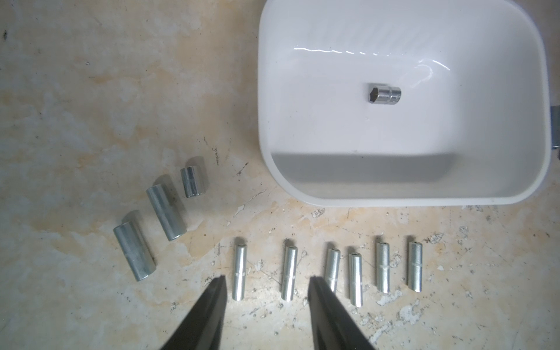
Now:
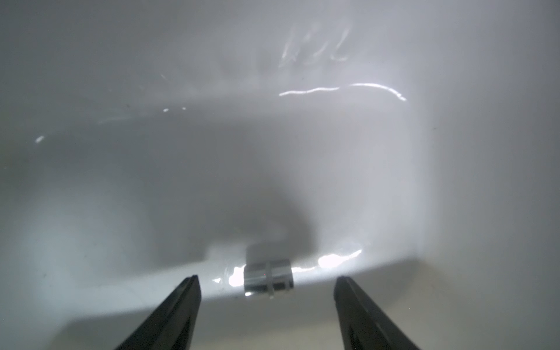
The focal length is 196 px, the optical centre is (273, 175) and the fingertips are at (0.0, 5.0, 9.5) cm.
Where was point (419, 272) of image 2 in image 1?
[456, 160]
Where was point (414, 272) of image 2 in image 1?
[453, 160]
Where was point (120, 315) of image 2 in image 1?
[302, 154]
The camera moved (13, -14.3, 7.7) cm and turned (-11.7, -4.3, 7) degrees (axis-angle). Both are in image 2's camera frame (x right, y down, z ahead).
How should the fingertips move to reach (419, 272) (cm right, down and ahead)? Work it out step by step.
In image 1: (456, 160)
Lens distortion: small
Corrected for the turn = (456, 160) rotated by (11.7, 4.3, -7) degrees = (490, 89)
Parallax in y = 89 - 272 = -183 px
Pixels from centre = 89 - 175 = -86 px
Depth = (focal length × move down - pixels from centre × move ahead) / parallax = (196 × (-14.3) - (-86) × 7.7) / (-183) = (-2802.8 - (-662.2)) / (-183) = -2140.6 / (-183) = 11.7 cm
Right of the camera ≈ 8.8 cm
Down from the camera ≈ 5.4 cm
Offset = (right, down, depth) - fingertips = (8.8, 5.4, 11.7) - (0.0, 5.0, 9.5) = (8.8, 0.4, 2.2) cm
Between the fingers? no
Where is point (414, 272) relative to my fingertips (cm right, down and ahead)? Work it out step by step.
In image 1: (453, 160)
Lens distortion: small
Corrected for the turn = (453, 160) rotated by (11.7, 4.3, -7) degrees = (487, 89)
Parallax in y = 89 - 272 = -183 px
Pixels from centre = 89 - 175 = -86 px
Depth = (focal length × move down - pixels from centre × move ahead) / parallax = (196 × (-14.3) - (-86) × 7.7) / (-183) = (-2802.8 - (-662.2)) / (-183) = -2140.6 / (-183) = 11.7 cm
Right of the camera ≈ 8.5 cm
Down from the camera ≈ 5.5 cm
Offset = (right, down, depth) - fingertips = (8.5, 5.5, 11.7) - (0.0, 5.0, 9.5) = (8.5, 0.5, 2.2) cm
Between the fingers? no
